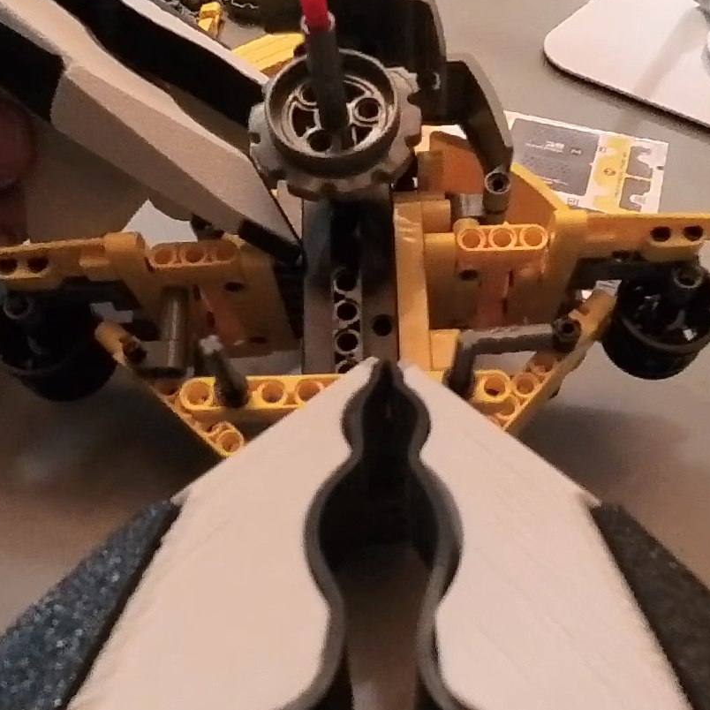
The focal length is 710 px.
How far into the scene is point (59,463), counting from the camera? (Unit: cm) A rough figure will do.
23
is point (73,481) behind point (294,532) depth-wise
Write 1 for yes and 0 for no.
1
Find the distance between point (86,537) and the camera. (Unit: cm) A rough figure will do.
21
